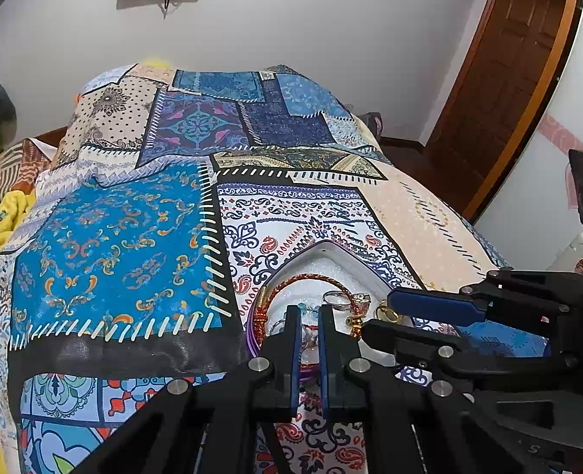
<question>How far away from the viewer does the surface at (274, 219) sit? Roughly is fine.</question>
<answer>The depth is 24 cm.</answer>
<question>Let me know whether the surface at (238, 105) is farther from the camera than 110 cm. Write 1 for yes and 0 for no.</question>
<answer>0</answer>
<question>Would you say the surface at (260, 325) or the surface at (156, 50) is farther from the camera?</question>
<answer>It would be the surface at (156, 50).</answer>
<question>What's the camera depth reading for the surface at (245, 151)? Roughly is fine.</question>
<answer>The camera is 42 cm from the surface at (245, 151).</answer>
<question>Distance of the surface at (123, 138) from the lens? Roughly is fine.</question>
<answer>Around 39 cm.</answer>
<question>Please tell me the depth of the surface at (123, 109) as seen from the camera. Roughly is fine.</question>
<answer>I'd estimate 41 cm.</answer>
